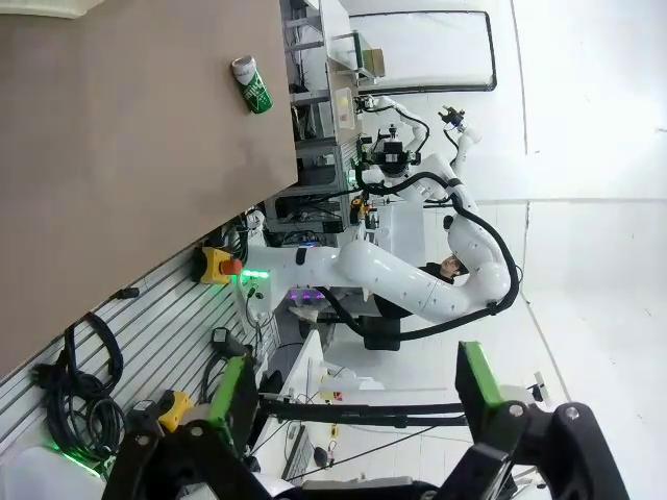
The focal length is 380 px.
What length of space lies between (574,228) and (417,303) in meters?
4.080

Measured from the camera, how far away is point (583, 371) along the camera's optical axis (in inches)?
113.80

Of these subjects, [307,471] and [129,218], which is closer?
[129,218]

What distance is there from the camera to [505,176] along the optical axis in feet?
13.066

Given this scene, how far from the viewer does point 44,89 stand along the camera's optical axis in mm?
289

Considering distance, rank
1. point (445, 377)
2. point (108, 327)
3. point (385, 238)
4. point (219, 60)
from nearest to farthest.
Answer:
point (108, 327) → point (219, 60) → point (385, 238) → point (445, 377)

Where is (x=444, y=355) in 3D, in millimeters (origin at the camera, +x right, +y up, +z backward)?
(1098, -1005, -3618)

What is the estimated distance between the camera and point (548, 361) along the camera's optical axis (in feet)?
10.312

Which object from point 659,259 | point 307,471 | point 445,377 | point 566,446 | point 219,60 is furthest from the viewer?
point 659,259

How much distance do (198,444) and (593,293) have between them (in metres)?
5.143

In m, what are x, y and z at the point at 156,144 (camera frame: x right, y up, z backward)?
(-0.267, 0.167, -0.501)

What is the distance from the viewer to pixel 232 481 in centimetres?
8.1

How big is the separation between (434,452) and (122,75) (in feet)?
8.600

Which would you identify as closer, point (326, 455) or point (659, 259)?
point (326, 455)

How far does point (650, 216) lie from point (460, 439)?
3.843m

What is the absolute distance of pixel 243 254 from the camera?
39.60 inches

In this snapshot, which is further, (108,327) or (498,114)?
(498,114)

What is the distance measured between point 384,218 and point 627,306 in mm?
3305

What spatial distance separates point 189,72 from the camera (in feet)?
1.855

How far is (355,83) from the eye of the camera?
10.113ft

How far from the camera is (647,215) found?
3.600 m

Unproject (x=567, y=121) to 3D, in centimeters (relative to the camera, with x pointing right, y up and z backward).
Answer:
(265.3, 154.8, -355.9)

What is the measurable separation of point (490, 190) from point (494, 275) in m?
3.564
